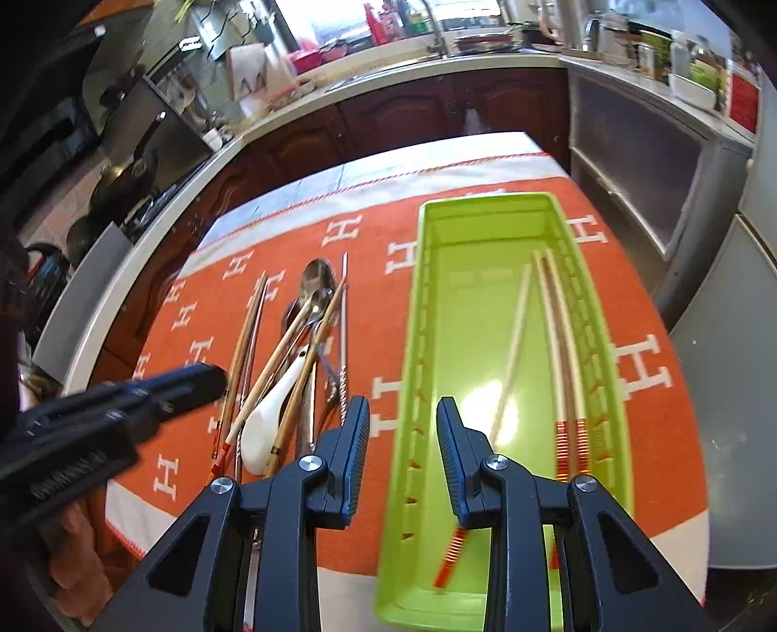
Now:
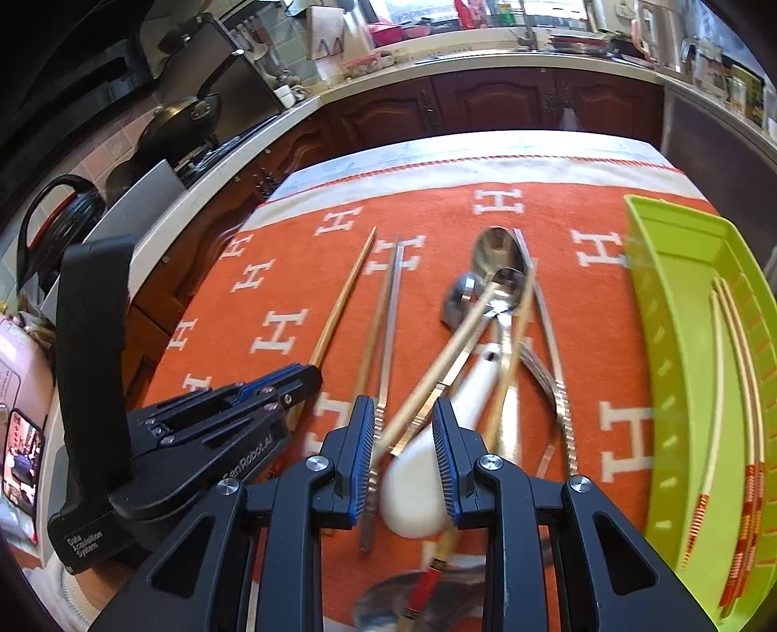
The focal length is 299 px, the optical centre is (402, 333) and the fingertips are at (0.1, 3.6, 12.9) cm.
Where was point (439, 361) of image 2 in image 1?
[268, 362]
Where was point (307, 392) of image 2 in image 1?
[206, 398]
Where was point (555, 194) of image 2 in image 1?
[388, 212]
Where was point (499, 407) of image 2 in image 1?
[298, 390]
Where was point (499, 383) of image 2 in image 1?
[301, 373]
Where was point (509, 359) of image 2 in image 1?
[309, 355]
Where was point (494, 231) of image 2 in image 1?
[313, 263]
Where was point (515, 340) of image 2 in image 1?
[315, 341]
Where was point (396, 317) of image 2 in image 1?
[256, 336]
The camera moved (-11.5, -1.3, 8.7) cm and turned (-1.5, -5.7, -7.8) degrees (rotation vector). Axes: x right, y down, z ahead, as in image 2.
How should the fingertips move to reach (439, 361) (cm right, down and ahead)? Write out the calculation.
Same point in image 1: (268, 362)
Lens distortion: too large to triangulate
Estimated depth ≈ 17.1 cm
Right of the camera = (x - centre x) * depth / focal length = (439 - 402) * 17.1 / 299 = 2.1 cm
Down from the camera = (y - centre y) * depth / focal length = (361 - 333) * 17.1 / 299 = 1.6 cm
Offset = (right, down, depth) - fingertips = (2.1, 1.6, 17.1) - (0.1, 3.6, 12.9) = (2.0, -2.0, 4.2) cm
If I closed now, would that point be between the fingertips? no
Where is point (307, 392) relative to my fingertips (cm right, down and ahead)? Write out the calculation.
Same point in image 1: (206, 398)
Lens distortion: too large to triangulate
Estimated depth ≈ 17.8 cm
Right of the camera ≈ -5.9 cm
Down from the camera ≈ 3.7 cm
Offset = (right, down, depth) - fingertips = (-5.9, 3.7, 17.8) - (0.1, 3.6, 12.9) = (-6.0, 0.1, 4.9) cm
If I closed now, would that point be between the fingertips? no
